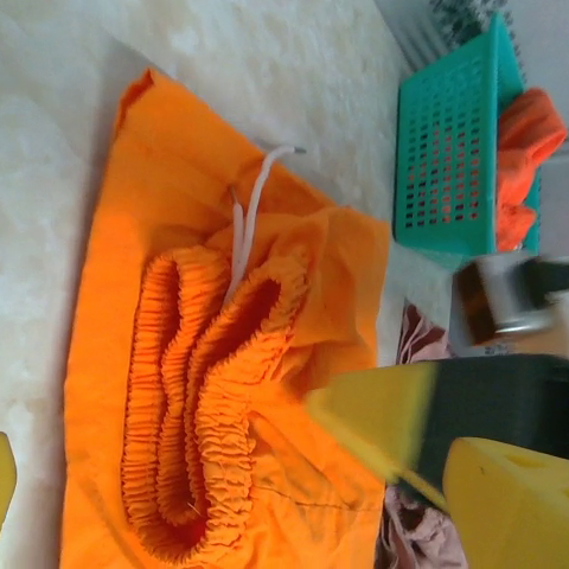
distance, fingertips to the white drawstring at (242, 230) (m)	0.166
